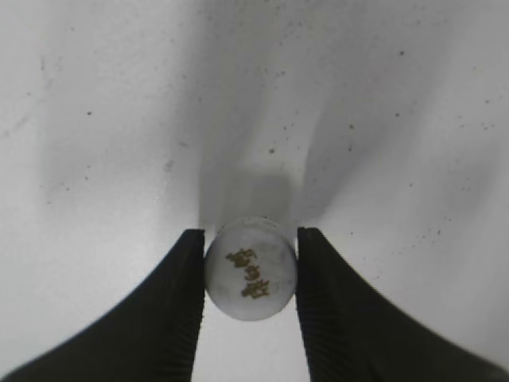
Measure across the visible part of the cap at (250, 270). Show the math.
True span: about 3.1 cm
Edges: (250, 218), (250, 321)
Span in the image = 321 - 218 = 103 px
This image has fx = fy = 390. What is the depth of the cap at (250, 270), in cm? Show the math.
Depth = focal length * true span / span in the image = 390 * 3.1 / 103 = 11.7 cm
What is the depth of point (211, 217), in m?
0.126
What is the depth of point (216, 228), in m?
0.128
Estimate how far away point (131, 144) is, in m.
0.117
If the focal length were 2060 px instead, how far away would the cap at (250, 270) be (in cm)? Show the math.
Depth = focal length * true span / span in the image = 2060 * 3.1 / 103 = 62.0 cm
